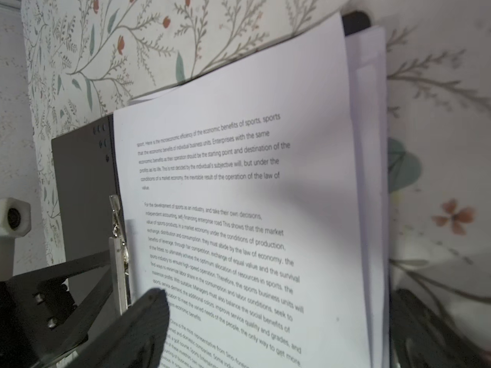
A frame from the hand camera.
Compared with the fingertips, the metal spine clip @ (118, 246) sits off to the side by 6 inches left.
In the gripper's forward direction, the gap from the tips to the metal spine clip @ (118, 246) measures 5 inches.
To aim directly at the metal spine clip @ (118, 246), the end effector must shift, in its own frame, down.
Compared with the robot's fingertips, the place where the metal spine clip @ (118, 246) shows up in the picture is higher.
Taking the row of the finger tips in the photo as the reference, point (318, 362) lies below it.
